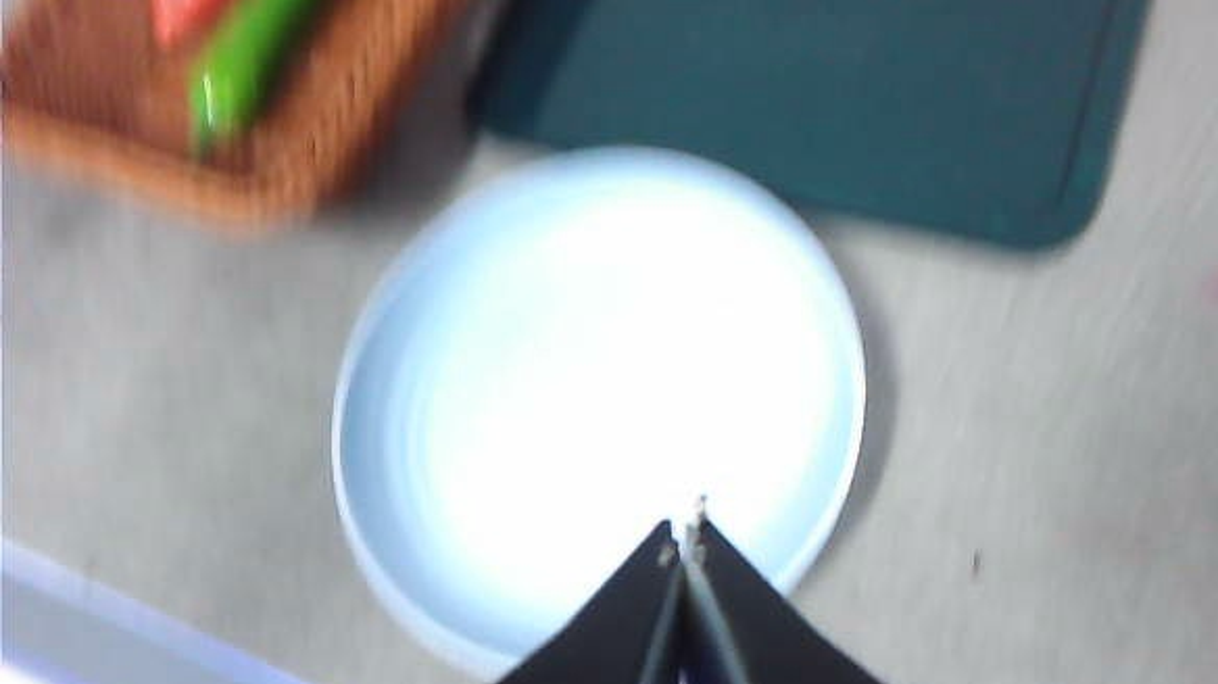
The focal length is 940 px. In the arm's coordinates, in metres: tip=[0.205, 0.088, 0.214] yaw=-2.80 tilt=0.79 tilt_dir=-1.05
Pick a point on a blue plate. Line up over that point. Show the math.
Blue plate: pixel (607, 388)
Spot straight below the gripper: (784, 669)
Error right in the picture ≈ -0.064 m
Error up in the picture ≈ 0.103 m
Picture right, in the arm's axes = (cos(yaw), sin(yaw)) = (cos(-2.80), sin(-2.80)) = (-0.942, -0.335)
Picture up, in the arm's axes = (-sin(yaw), cos(yaw)) = (0.335, -0.942)
Move = error right * picture right + error up * picture up = -0.064 * (-0.942, -0.335) + 0.103 * (0.335, -0.942) = (0.095, -0.076) m
Target = tip + move = (0.205, 0.088) + (0.095, -0.076) = (0.300, 0.012) m
Distance to move = sqrt(0.095^2 + (-0.076)^2) = 0.122 m
Lined up before moving (within 0.02 m)? 0.122 >= 0.02, so no
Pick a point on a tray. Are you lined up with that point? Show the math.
Tray: pixel (835, 53)
Spot straight below the gripper: (784, 669)
Error right in the picture ≈ 0.031 m
Error up in the picture ≈ 0.242 m
Picture right, in the arm's axes = (cos(yaw), sin(yaw)) = (cos(-2.80), sin(-2.80)) = (-0.942, -0.335)
Picture up, in the arm's axes = (-sin(yaw), cos(yaw)) = (0.335, -0.942)
Move = error right * picture right + error up * picture up = 0.031 * (-0.942, -0.335) + 0.242 * (0.335, -0.942) = (0.052, -0.238) m
Target = tip + move = (0.205, 0.088) + (0.052, -0.238) = (0.257, -0.150) m
Distance to move = sqrt(0.052^2 + (-0.238)^2) = 0.244 m
Lined up (within 0.02 m)? 0.244 >= 0.02, so no
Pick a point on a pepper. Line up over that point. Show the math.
Pepper: pixel (282, 11)
Spot straight below the gripper: (784, 669)
Error right in the picture ≈ -0.206 m
Error up in the picture ≈ 0.273 m
Picture right, in the arm's axes = (cos(yaw), sin(yaw)) = (cos(-2.80), sin(-2.80)) = (-0.942, -0.335)
Picture up, in the arm's axes = (-sin(yaw), cos(yaw)) = (0.335, -0.942)
Move = error right * picture right + error up * picture up = -0.206 * (-0.942, -0.335) + 0.273 * (0.335, -0.942) = (0.286, -0.188) m
Target = tip + move = (0.205, 0.088) + (0.286, -0.188) = (0.491, -0.100) m
Distance to move = sqrt(0.286^2 + (-0.188)^2) = 0.342 m
Lined up before moving (within 0.02 m)? 0.342 >= 0.02, so no
